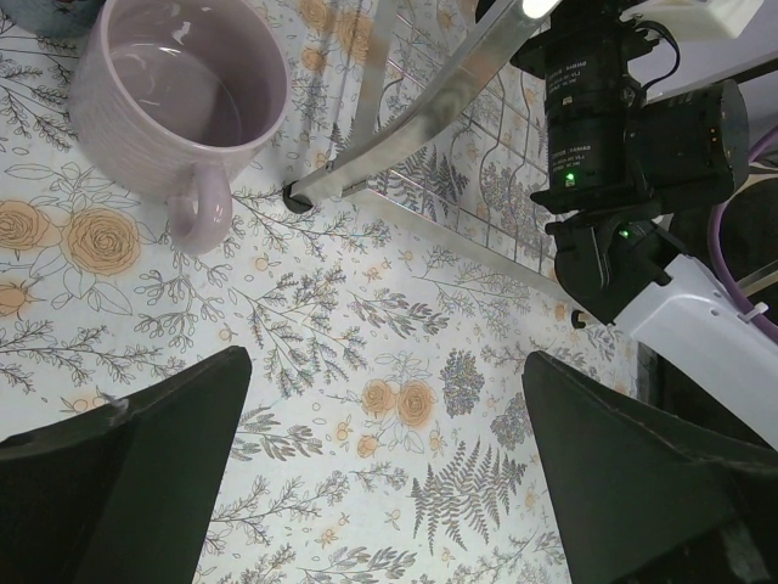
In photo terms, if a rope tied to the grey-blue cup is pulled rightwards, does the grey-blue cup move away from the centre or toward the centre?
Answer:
toward the centre
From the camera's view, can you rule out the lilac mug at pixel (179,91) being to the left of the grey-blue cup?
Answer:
yes
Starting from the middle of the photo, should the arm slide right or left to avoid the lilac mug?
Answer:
right
